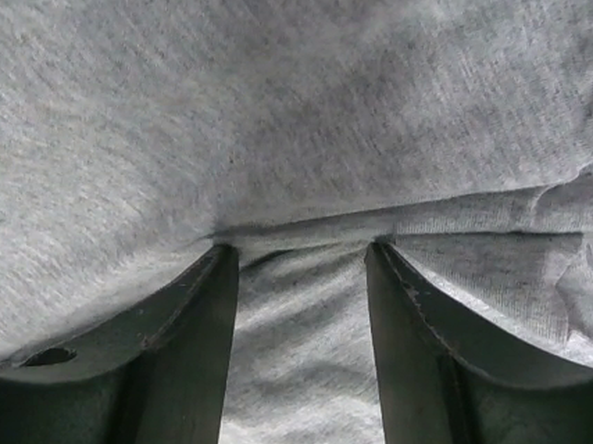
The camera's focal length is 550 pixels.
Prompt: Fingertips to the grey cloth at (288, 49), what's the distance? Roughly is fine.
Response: Approx. 6 cm.

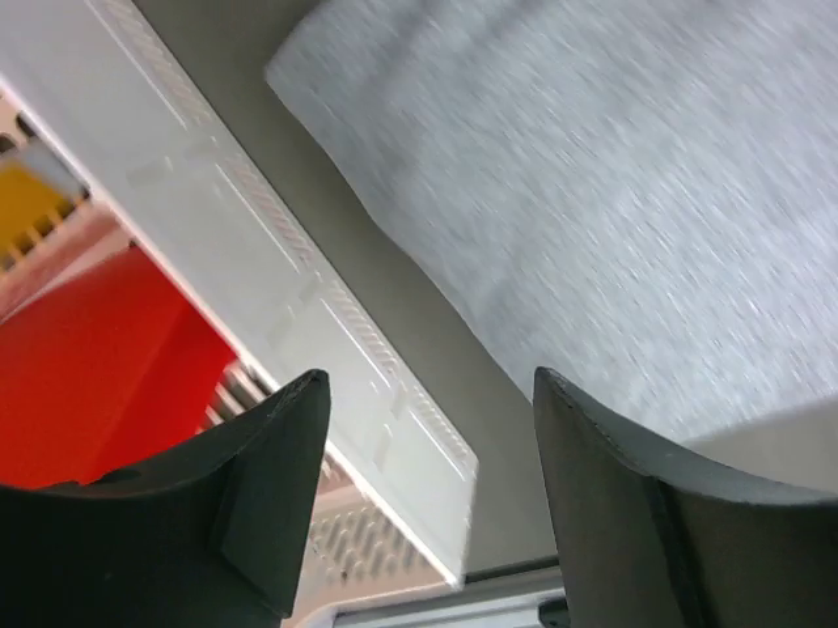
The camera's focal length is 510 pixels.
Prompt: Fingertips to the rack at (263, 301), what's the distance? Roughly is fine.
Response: Approx. 11 cm.

